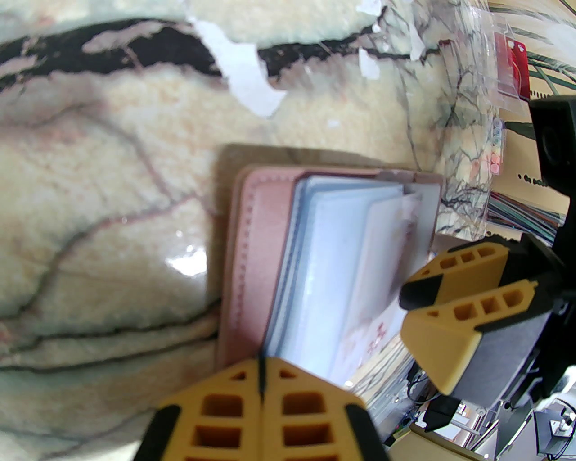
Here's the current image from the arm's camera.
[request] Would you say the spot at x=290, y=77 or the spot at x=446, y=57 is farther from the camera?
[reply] The spot at x=446, y=57 is more distant.
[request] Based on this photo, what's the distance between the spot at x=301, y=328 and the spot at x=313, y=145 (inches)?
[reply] I'd say 2.2 inches.
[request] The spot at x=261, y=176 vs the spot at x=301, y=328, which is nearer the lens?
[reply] That would be the spot at x=261, y=176.
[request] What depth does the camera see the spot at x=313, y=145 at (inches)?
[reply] Roughly 3.4 inches from the viewpoint.
